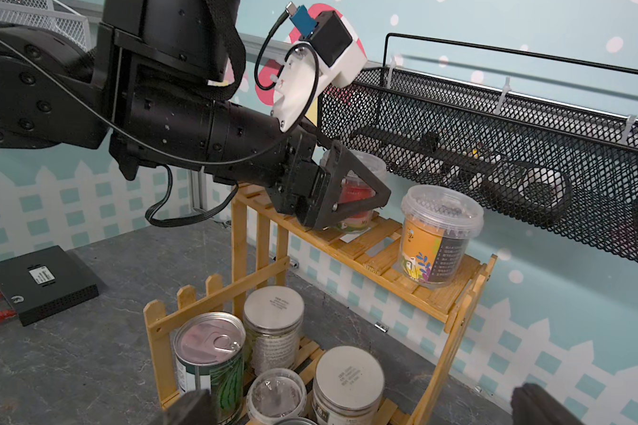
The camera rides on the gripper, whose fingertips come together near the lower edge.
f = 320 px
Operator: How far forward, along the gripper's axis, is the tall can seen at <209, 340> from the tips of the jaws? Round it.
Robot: 21 cm
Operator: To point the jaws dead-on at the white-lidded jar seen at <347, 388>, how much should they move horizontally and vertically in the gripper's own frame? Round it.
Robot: Left 2 cm and down 23 cm
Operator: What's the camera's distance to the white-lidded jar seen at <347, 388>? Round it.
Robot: 37 cm
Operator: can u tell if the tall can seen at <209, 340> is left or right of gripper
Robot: Left
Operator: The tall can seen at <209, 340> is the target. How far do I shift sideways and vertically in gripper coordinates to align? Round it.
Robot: Left 18 cm and down 18 cm
